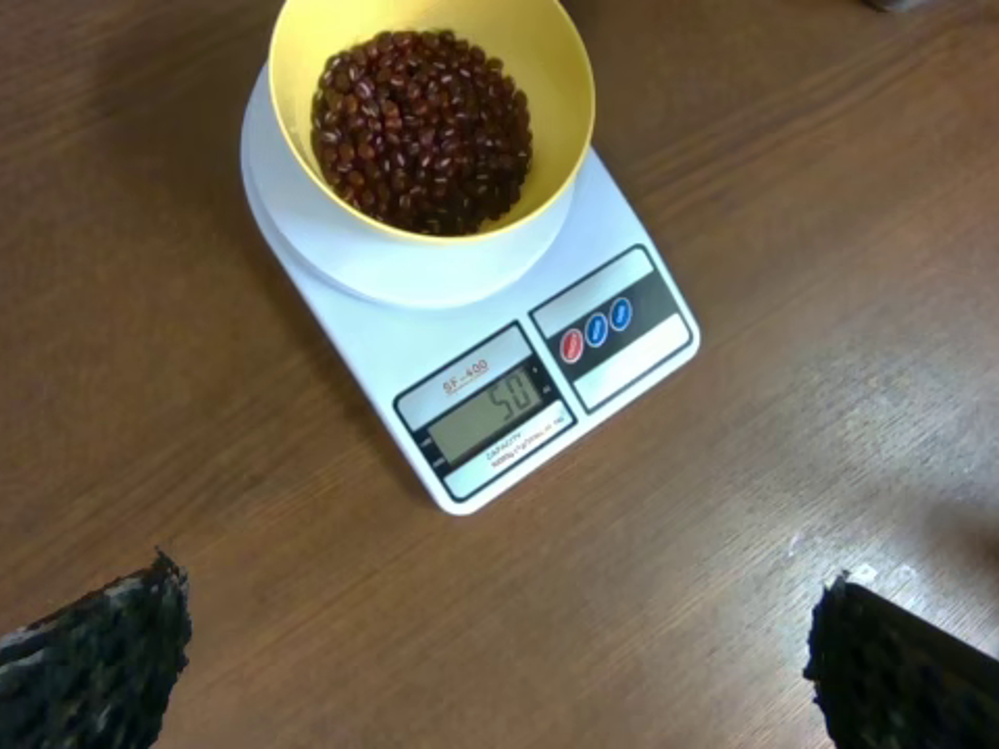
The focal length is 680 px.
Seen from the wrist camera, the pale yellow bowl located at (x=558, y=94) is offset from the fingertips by 20 mm to the right.
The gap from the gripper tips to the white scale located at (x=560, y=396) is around 221 mm.
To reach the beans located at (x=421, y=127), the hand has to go left.
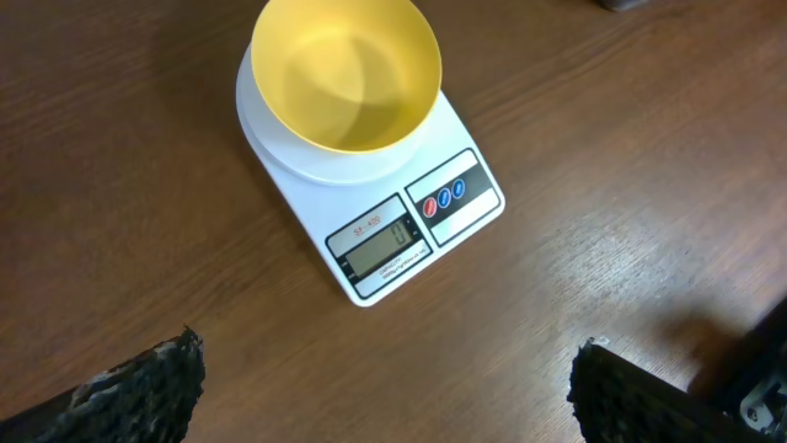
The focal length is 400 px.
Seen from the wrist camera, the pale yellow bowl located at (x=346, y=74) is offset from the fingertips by 35 mm to the left.
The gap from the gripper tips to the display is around 213 mm.
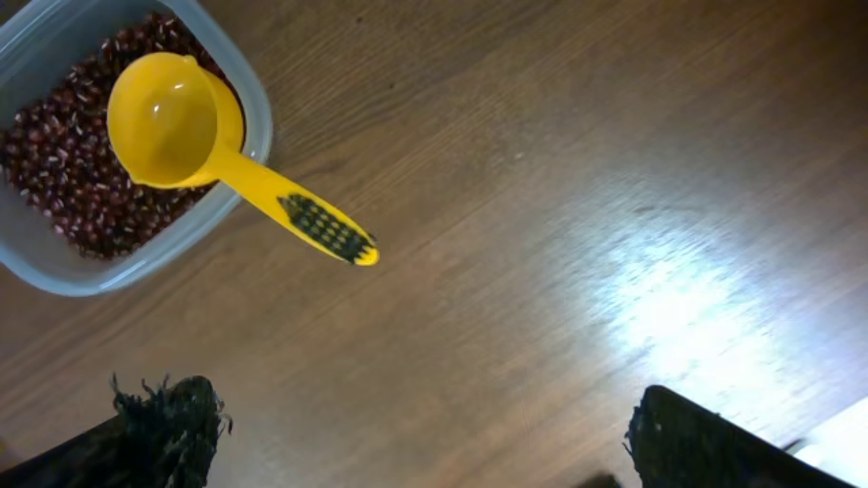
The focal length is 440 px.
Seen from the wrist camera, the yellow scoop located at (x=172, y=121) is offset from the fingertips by 136 mm to the left.
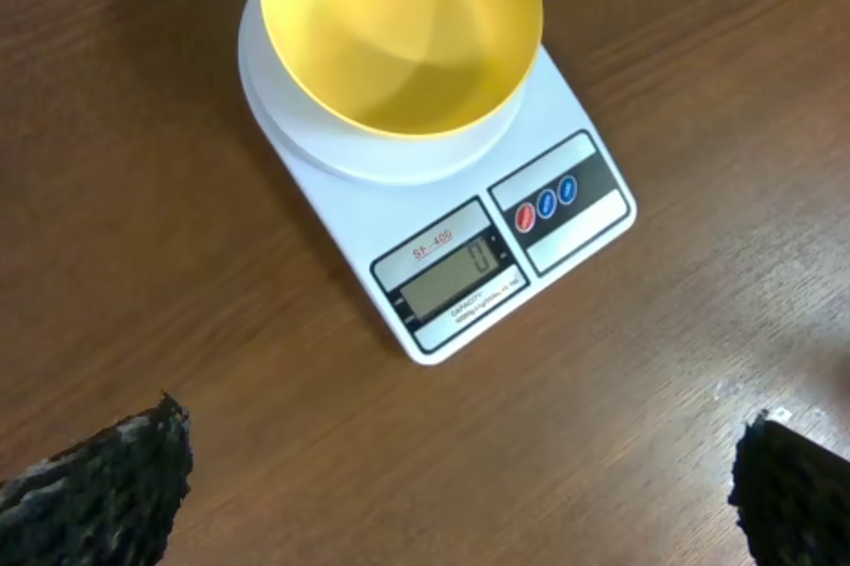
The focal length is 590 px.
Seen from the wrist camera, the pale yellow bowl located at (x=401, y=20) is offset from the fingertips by 35 mm to the left.
